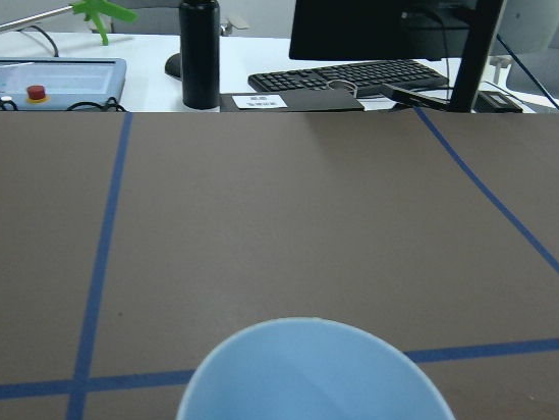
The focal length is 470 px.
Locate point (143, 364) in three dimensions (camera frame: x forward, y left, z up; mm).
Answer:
(310, 91, -103)

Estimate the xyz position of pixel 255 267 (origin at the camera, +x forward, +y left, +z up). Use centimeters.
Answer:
(39.5, 2.1, -4.8)

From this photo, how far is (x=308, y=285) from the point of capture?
0.384 m

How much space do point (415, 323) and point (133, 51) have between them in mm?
963

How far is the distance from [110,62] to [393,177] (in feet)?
2.183

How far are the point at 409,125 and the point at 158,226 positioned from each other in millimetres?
386

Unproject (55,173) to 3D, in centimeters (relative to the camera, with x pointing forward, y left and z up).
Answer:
(47.9, 23.2, 3.8)

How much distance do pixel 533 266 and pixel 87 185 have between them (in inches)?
16.96

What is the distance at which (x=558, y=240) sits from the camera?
1.534ft

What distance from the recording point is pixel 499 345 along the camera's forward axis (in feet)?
1.161

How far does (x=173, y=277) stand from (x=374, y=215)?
0.209 metres

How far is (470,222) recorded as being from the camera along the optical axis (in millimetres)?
477

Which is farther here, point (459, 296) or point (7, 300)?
point (459, 296)

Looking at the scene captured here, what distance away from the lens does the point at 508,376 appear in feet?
1.090

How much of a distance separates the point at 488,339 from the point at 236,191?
264 millimetres

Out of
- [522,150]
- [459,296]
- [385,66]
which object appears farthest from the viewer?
[385,66]

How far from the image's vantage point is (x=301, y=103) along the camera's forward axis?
0.762 m

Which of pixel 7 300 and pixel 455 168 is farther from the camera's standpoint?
pixel 455 168

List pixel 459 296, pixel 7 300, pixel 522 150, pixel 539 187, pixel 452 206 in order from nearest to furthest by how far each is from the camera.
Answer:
pixel 7 300, pixel 459 296, pixel 452 206, pixel 539 187, pixel 522 150

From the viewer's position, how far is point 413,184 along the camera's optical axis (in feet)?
1.728

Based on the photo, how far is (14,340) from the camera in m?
0.313

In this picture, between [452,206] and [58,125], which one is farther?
[58,125]

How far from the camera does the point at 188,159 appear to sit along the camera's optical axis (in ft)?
1.724
